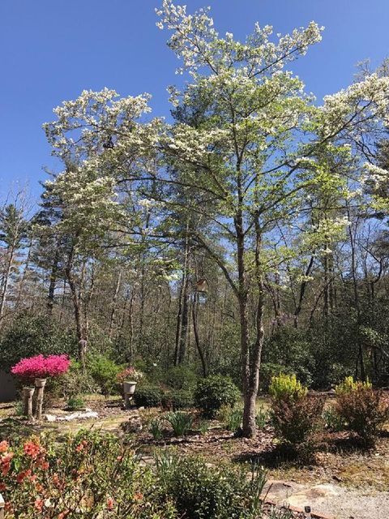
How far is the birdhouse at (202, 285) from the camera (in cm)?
941.4
